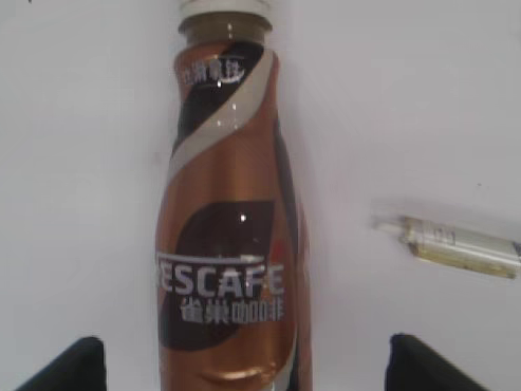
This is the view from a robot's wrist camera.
### Depth reading at the bottle at (231, 240)? Tell me briefly.
The bottle at (231, 240) sits 17.2 cm from the camera.

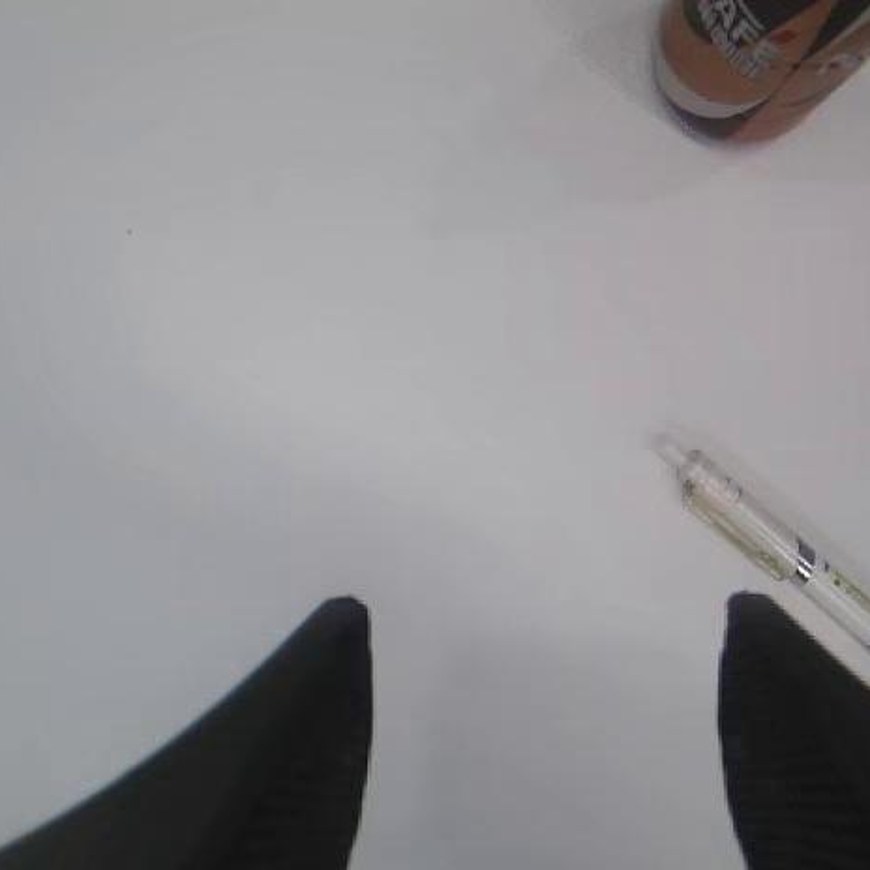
### Depth reading at the pen at (720, 501)? Tell me briefly.
The pen at (720, 501) sits 28.6 cm from the camera.

